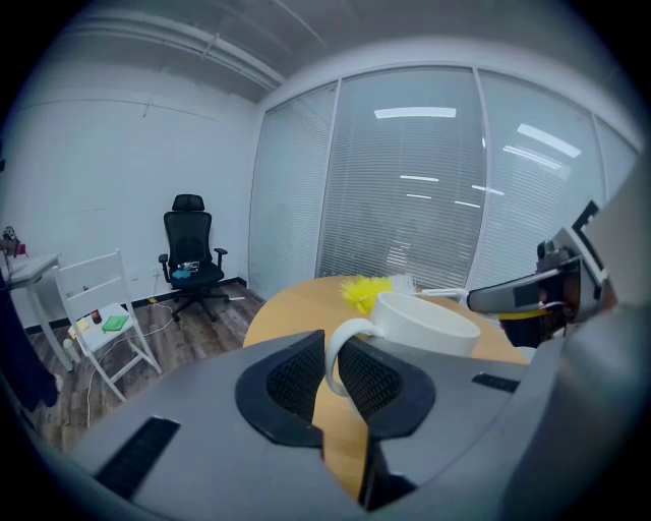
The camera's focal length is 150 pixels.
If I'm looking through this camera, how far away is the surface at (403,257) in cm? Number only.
93.5
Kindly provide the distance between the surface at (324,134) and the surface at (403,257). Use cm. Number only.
115.3
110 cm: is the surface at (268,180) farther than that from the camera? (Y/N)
Y
